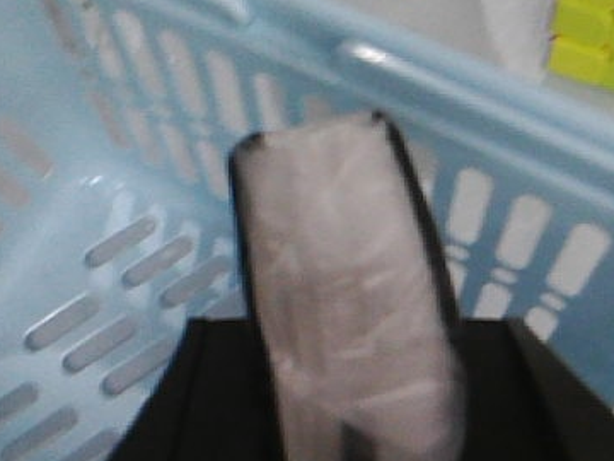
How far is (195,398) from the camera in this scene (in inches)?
3.95

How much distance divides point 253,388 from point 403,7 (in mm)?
397

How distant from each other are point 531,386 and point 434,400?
0.046ft

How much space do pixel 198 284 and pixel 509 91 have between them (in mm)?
219

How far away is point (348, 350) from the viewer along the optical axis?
0.309 ft

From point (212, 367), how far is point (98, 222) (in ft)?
1.09

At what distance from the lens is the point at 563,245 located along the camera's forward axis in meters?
0.27

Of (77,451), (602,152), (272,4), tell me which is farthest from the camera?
(77,451)

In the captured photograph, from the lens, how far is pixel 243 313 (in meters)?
0.40

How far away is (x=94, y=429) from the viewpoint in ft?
1.28

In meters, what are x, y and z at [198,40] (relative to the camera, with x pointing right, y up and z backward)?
(-0.036, 0.064, -0.279)

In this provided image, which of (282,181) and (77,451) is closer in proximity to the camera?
(282,181)

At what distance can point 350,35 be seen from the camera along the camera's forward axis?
0.24 m

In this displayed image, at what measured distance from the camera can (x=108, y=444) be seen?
386 millimetres

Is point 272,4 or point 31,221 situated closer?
point 272,4

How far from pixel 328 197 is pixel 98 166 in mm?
342

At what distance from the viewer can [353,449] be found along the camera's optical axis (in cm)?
8.9

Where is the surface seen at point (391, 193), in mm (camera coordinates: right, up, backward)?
(10, 4, -102)

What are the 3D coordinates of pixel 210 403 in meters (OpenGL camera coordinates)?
(-0.011, -0.020, -0.099)

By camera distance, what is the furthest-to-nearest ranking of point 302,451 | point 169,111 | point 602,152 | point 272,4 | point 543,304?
point 169,111 → point 543,304 → point 272,4 → point 602,152 → point 302,451

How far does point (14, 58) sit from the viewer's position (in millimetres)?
345

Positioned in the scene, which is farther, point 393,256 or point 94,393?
point 94,393

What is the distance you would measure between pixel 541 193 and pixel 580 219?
0.01 meters
